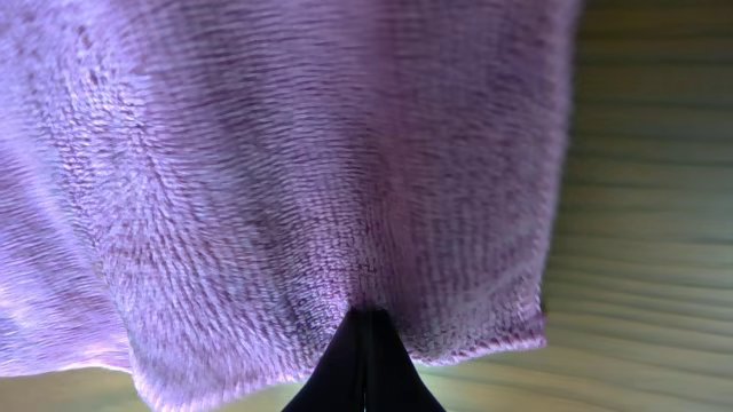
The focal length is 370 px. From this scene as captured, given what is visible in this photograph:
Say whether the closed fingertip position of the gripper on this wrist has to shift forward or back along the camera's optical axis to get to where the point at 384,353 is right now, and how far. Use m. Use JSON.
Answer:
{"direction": "back", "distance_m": 0.026}

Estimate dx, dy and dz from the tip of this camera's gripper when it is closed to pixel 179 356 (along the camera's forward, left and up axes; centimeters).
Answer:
(1.3, 5.4, -1.0)

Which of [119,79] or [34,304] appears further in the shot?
[34,304]

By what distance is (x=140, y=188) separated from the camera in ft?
0.275

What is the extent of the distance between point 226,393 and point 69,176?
0.076 m

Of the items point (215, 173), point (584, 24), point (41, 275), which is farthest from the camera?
point (41, 275)

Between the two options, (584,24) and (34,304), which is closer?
(584,24)

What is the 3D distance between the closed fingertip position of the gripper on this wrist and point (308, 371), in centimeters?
2.3

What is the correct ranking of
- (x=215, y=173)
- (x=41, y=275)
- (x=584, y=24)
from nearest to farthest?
(x=584, y=24) < (x=215, y=173) < (x=41, y=275)

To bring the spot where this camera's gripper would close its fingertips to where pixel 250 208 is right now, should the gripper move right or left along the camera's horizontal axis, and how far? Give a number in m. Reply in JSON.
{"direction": "left", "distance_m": 0.025}

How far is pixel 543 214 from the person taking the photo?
0.075 metres

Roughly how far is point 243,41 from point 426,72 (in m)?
0.033

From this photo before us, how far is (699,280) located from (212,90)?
0.350 feet

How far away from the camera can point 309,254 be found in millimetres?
88

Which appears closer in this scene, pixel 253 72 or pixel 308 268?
pixel 253 72

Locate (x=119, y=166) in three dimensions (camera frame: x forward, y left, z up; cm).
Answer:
(8.2, 5.4, 0.8)

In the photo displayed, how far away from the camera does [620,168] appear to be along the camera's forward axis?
68 millimetres

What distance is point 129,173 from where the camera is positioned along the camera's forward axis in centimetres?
8.3

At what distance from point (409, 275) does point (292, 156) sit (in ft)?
0.122

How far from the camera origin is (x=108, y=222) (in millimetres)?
90

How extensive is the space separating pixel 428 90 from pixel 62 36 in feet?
0.232

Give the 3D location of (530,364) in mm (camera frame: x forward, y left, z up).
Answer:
(95, -43, -41)

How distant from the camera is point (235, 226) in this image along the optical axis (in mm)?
86

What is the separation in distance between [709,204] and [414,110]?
0.190ft

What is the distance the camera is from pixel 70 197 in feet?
0.291

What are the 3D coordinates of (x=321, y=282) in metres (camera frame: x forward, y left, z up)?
(0.091, 0.010, -0.019)

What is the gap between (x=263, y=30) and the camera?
0.065 metres
